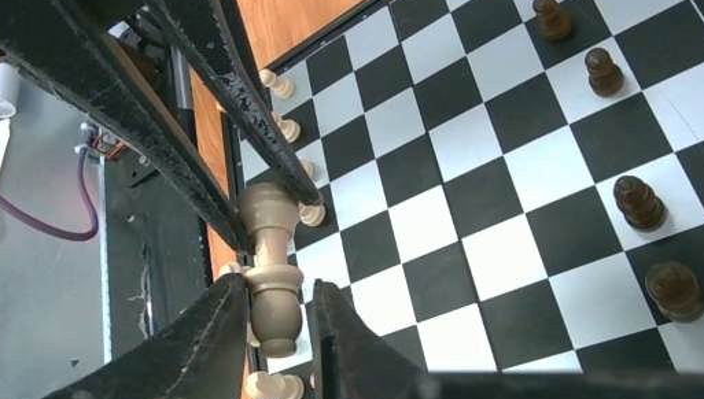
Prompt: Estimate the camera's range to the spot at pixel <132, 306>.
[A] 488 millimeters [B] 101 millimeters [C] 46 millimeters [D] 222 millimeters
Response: A

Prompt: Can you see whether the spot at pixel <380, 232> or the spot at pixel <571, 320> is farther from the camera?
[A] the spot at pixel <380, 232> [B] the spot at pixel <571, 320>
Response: A

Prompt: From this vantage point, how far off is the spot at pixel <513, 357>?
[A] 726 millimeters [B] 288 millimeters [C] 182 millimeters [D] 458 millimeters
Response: B

